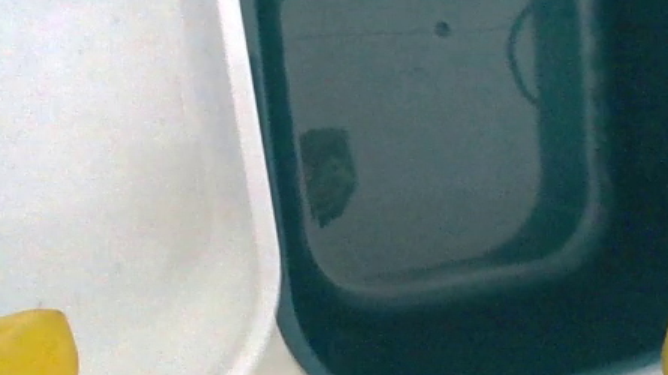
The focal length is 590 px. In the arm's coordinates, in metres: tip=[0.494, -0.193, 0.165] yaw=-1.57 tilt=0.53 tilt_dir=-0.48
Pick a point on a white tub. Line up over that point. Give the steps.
White tub: at (80, 164)
Going straight down, the gripper lands at: (295, 245)
Error right in the image ≈ -0.067 m
Error up in the image ≈ 0.020 m
Image right, in the arm's axes = (cos(yaw), sin(yaw)) = (cos(-1.57), sin(-1.57)) = (0.001, -1.000)
Image up, in the arm's axes = (-sin(yaw), cos(yaw)) = (1.000, 0.001)
Move = error right × image right + error up × image up = -0.067 × (0.001, -1.000) + 0.020 × (1.000, 0.001) = (0.020, 0.067) m
New position = tip + move = (0.494, -0.193) + (0.020, 0.067) = (0.514, -0.126) m
Length of the move = √(0.020² + 0.067²) = 0.070 m
Lined up before the move (within 0.02 m)? 0.070 ≥ 0.02, so no
